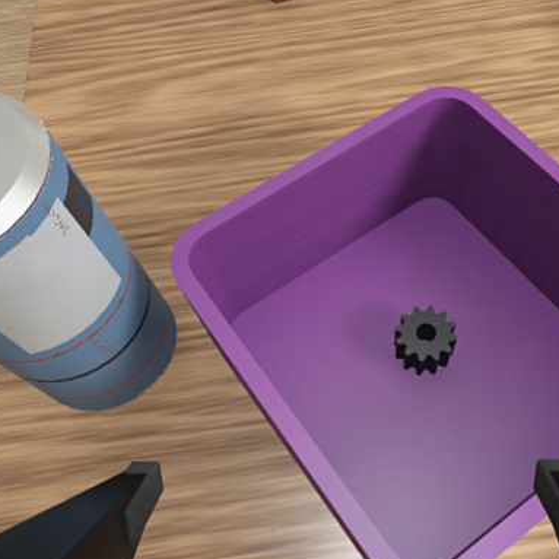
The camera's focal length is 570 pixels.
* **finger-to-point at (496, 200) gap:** 15.4 centimetres
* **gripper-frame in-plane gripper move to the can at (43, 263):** 9.0 centimetres left, then 5.4 centimetres up
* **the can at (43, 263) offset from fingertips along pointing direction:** 2.9 centimetres
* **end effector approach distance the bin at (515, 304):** 11.8 centimetres
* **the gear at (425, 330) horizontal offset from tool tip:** 3.4 centimetres right
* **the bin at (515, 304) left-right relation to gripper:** right
